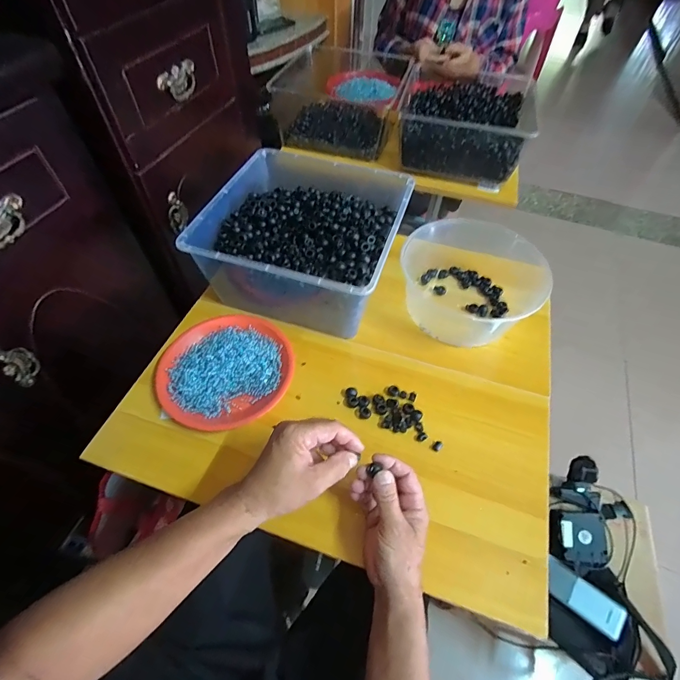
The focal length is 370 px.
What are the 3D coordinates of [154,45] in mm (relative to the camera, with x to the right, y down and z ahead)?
(-277, -439, 555)

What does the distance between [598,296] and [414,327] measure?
1.600 meters

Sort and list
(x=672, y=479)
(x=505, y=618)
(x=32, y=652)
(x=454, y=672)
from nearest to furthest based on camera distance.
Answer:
(x=32, y=652)
(x=505, y=618)
(x=454, y=672)
(x=672, y=479)

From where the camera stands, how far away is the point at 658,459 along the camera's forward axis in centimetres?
164.1

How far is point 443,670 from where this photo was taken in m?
0.844

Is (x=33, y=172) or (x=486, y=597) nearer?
(x=486, y=597)

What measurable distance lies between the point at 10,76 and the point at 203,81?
1.062 ft

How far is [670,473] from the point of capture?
161.2cm

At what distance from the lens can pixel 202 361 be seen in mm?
547

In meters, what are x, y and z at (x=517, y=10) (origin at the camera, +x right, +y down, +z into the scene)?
(0.571, -1.058, 1.194)

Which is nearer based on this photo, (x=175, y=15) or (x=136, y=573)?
(x=136, y=573)

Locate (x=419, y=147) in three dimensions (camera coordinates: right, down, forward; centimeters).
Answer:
(19.2, -46.5, 90.0)

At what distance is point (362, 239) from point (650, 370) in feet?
6.032

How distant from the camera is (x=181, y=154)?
0.677 m

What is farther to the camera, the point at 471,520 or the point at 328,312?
the point at 328,312

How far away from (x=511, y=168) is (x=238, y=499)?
898 mm

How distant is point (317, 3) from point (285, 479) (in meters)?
1.794

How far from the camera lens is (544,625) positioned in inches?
15.81

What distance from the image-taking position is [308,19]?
4.787 ft

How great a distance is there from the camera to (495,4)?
1175 millimetres

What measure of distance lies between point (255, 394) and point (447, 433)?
280mm

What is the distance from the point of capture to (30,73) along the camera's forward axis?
17.11 inches

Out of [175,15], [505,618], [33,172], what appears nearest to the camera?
[505,618]
